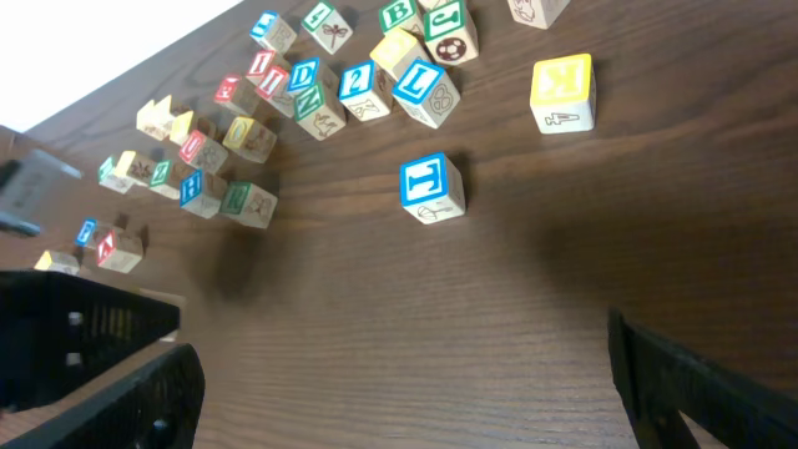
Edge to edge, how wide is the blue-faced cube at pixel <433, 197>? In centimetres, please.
3.9 centimetres.

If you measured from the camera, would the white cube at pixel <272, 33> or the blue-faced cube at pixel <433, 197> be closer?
The blue-faced cube.

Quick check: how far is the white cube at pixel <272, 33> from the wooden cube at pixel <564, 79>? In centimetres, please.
30.8 centimetres.

